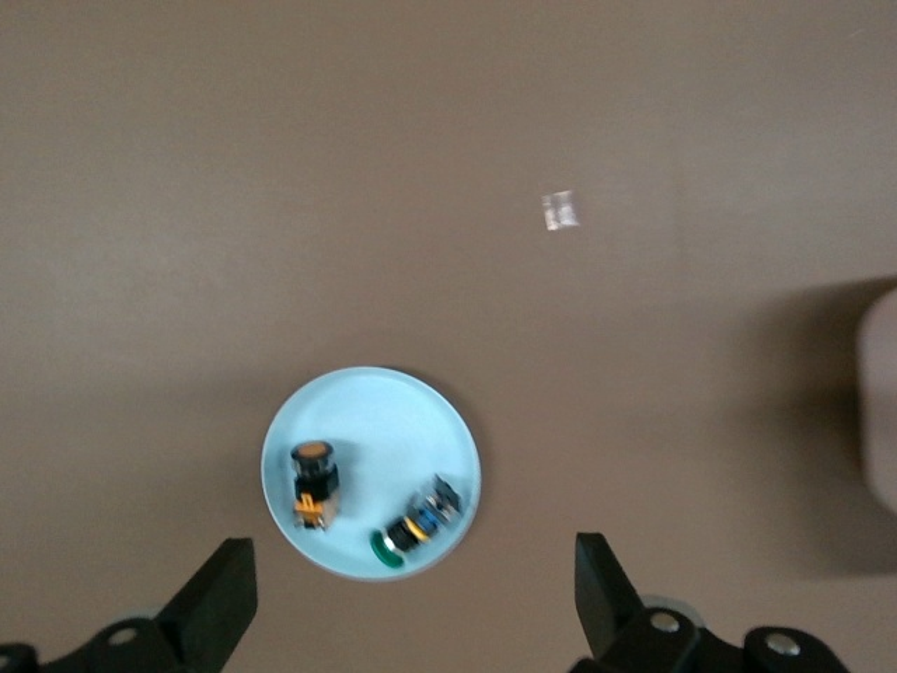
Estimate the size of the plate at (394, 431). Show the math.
Physical size ≈ 18.6 cm
Edge pixels: (261, 473), (480, 473)
Size in the image = 480 − 261 = 219 px
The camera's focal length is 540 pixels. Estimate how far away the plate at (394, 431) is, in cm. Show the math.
Depth = focal length × physical size ÷ size in the image = 540 × 18.6 ÷ 219 = 45.9 cm
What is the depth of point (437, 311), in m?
0.46
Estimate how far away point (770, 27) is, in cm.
42.1
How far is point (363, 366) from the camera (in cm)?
46.3
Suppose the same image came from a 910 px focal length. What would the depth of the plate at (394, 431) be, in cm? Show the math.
Depth = focal length × physical size ÷ size in the image = 910 × 18.6 ÷ 219 = 77.3 cm
